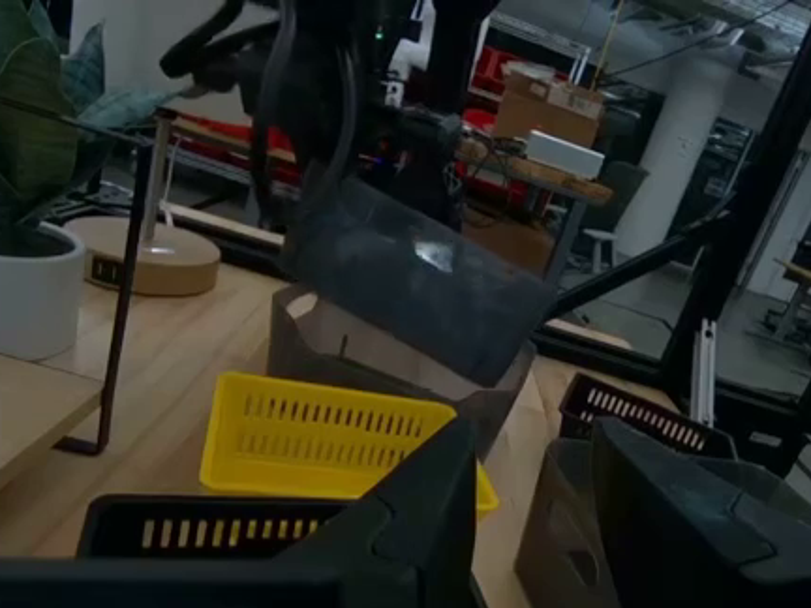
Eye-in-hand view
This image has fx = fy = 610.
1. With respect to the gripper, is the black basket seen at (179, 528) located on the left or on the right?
My answer: left.
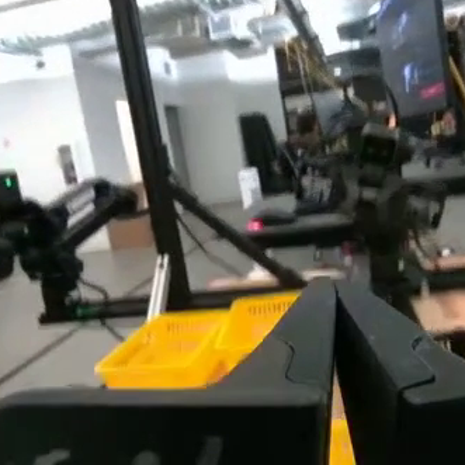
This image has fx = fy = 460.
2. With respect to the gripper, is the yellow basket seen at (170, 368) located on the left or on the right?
My answer: left.
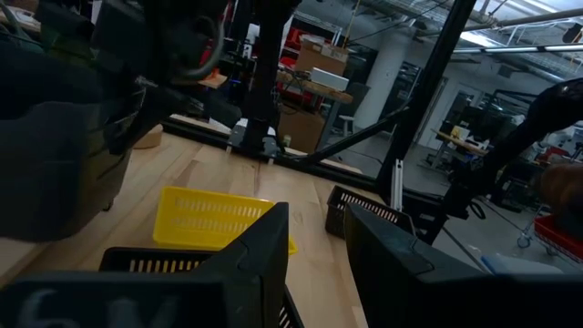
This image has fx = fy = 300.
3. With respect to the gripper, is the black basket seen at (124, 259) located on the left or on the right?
My answer: left.
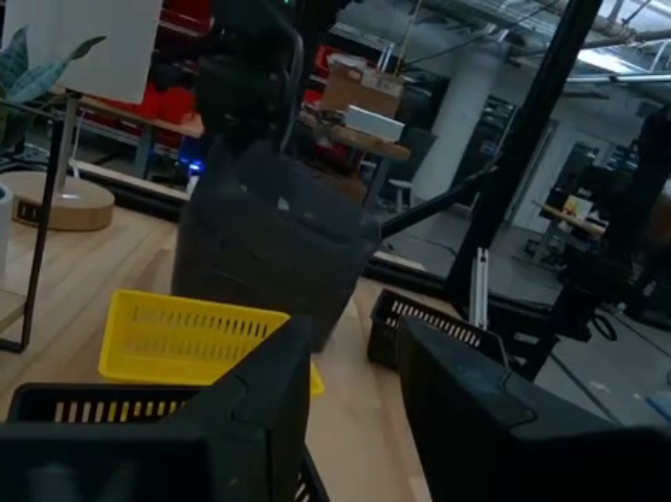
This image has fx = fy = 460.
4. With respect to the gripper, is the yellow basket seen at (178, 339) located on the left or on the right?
My answer: left.
